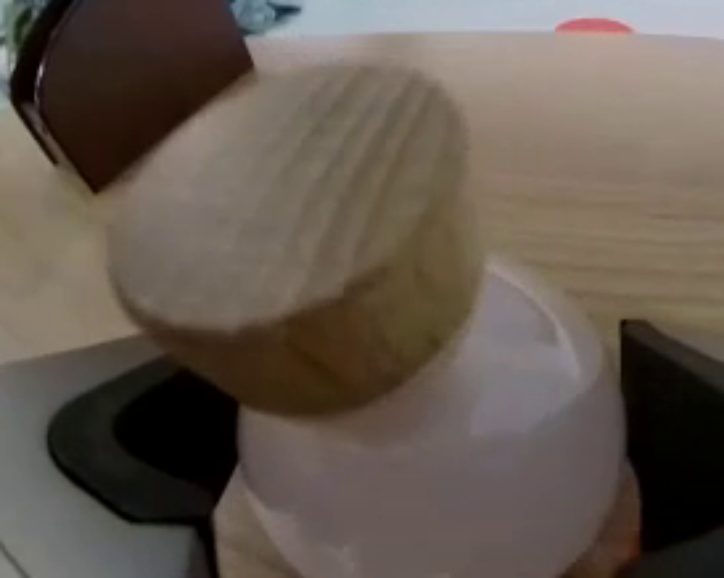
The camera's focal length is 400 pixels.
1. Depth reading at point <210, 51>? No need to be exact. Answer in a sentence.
As far as I can tell, point <210, 51> is 25cm from the camera.
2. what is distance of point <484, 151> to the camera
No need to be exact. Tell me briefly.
Point <484, 151> is at a depth of 17cm.
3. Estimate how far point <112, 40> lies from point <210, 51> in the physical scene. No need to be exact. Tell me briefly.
Point <112, 40> lies at a distance from point <210, 51> of about 7cm.
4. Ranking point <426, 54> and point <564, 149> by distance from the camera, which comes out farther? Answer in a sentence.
Comparing how far point <426, 54> and point <564, 149> are from the camera, the farther is point <426, 54>.
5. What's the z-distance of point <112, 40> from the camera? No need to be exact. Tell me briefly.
Measured from the camera, point <112, 40> is 19cm away.
